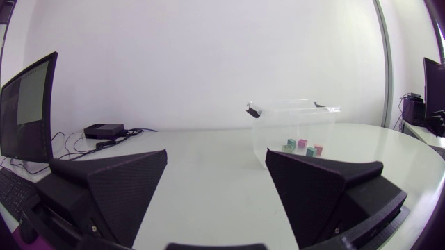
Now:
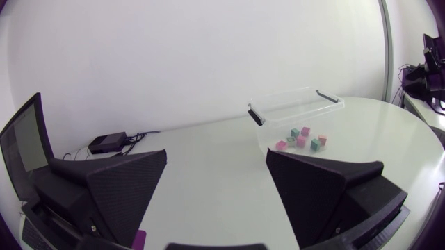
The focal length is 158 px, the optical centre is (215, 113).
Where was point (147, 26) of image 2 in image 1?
[166, 29]
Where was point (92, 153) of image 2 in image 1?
[86, 137]
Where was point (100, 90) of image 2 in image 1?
[109, 79]
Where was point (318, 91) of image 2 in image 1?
[316, 103]
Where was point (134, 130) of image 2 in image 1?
[132, 124]
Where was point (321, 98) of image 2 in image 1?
[319, 110]
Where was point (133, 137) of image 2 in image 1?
[130, 131]
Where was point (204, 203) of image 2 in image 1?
[187, 191]
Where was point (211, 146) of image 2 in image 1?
[204, 147]
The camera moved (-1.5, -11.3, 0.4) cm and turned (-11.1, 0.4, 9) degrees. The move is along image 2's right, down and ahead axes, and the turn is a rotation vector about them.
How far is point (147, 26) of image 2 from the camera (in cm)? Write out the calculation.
Same point in image 1: (166, 29)
Lens distortion: too large to triangulate
Depth ≈ 61.9 cm
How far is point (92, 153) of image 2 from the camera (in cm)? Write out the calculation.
Same point in image 1: (86, 137)
Lens distortion: too large to triangulate
Depth ≈ 69.0 cm
